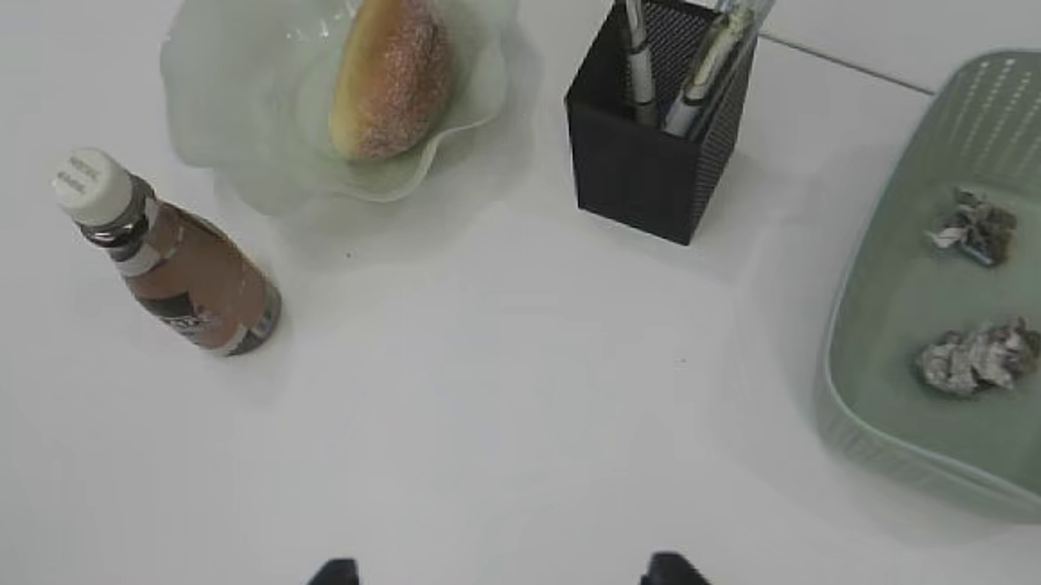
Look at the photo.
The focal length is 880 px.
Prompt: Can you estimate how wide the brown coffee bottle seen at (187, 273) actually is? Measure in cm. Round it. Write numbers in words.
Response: Five centimetres

